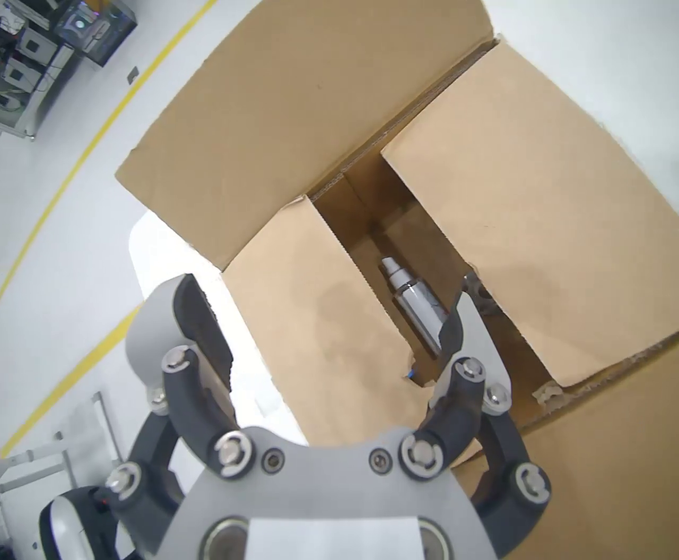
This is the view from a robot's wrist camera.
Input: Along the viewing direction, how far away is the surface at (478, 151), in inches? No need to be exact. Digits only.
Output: 7
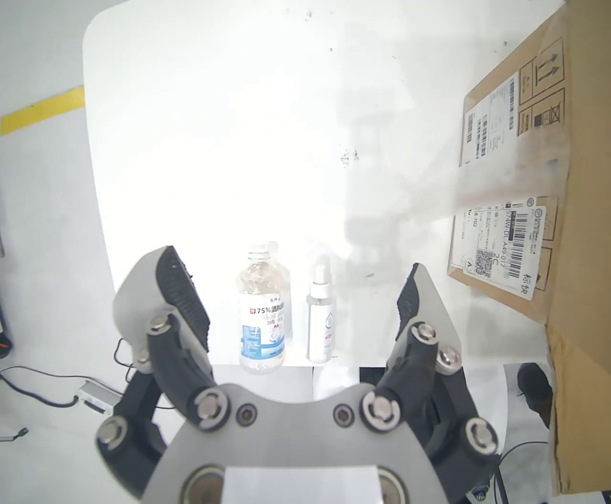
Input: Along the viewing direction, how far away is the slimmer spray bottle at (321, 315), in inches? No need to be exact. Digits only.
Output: 12
